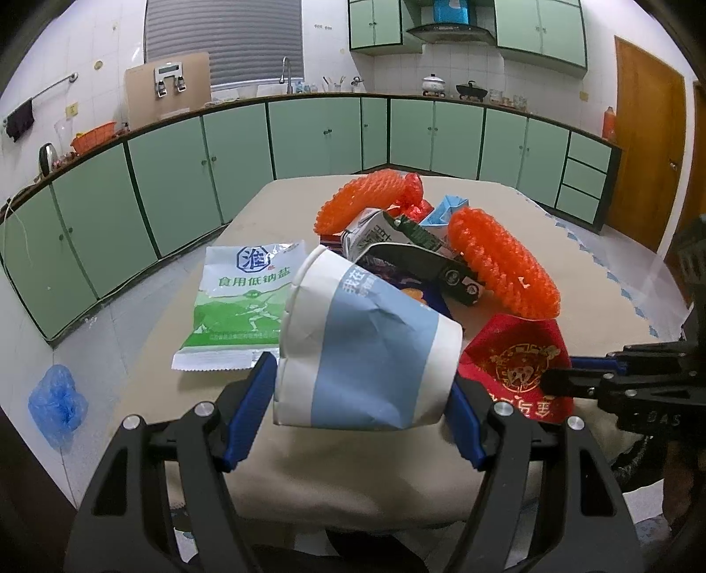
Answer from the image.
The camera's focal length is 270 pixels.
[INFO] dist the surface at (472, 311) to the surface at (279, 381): 18.7 cm
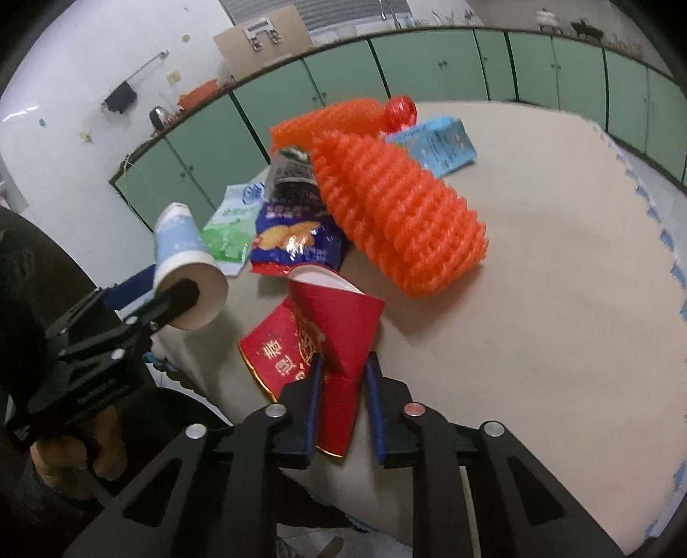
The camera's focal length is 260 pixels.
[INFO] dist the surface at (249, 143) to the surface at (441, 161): 144.8 cm
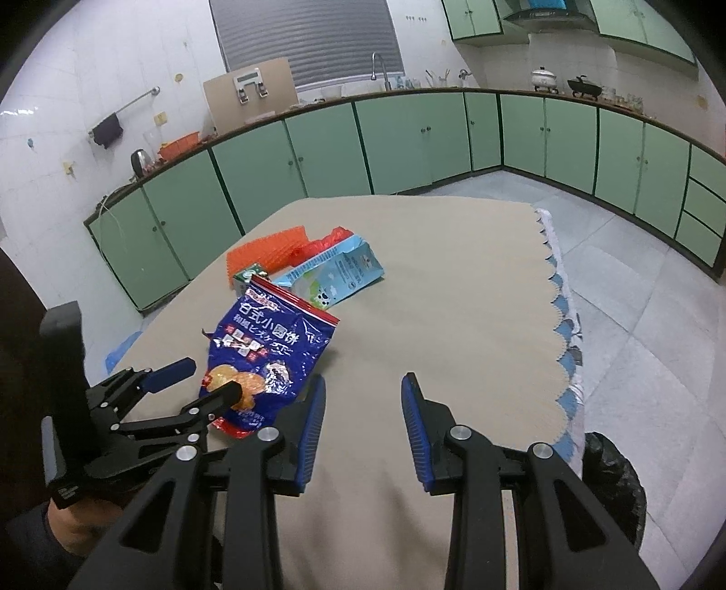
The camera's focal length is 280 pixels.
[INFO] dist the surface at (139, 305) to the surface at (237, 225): 86.9 cm
